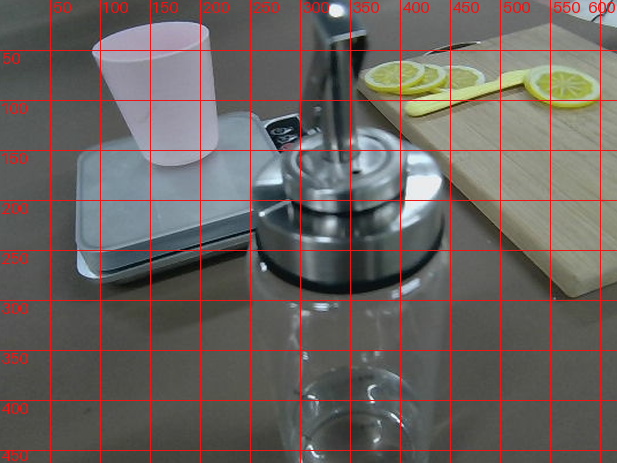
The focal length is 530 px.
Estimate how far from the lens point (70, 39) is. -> around 76.2 cm
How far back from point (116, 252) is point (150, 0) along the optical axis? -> around 53.9 cm
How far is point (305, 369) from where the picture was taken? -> around 15.7 cm
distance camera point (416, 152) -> around 15.0 cm
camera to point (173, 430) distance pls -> around 27.4 cm
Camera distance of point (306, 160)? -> around 13.7 cm
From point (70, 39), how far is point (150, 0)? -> around 17.0 cm
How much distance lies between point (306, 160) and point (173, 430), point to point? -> around 19.4 cm
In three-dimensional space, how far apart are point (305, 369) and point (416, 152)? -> around 7.1 cm
